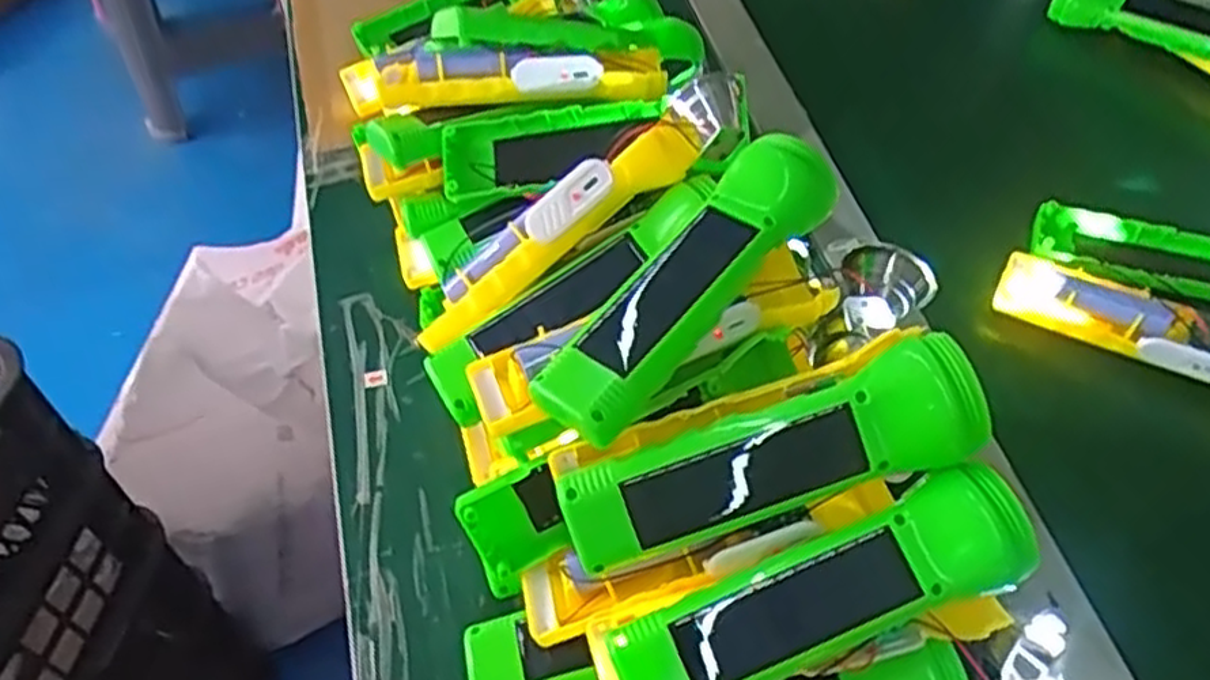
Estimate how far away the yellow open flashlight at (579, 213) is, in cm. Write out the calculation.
Edge pixels: (417, 337), (742, 111)
True span ≈ 19.3 cm
Apparent span = √((742 - 417)² + (337 - 111)²) = 396 px
Focal length ≈ 900 px
Depth = focal length · true span / apparent span = 900 · 19.3 / 396 = 43.9 cm
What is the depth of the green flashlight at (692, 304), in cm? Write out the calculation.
Edge pixels: (815, 150), (564, 425)
True span ≈ 15.6 cm
Apparent span = √((815 - 564)² + (425 - 150)²) = 372 px
Depth = focal length · true span / apparent span = 900 · 15.6 / 372 = 37.7 cm
